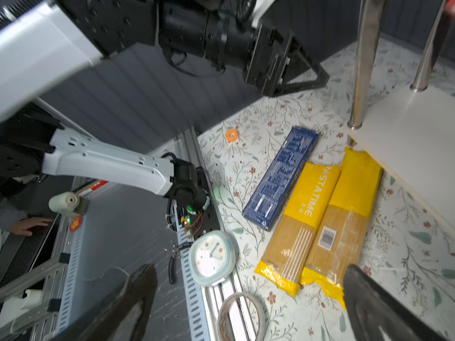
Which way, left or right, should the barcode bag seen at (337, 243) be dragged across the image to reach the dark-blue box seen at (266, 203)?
left

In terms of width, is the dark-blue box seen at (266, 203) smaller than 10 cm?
yes

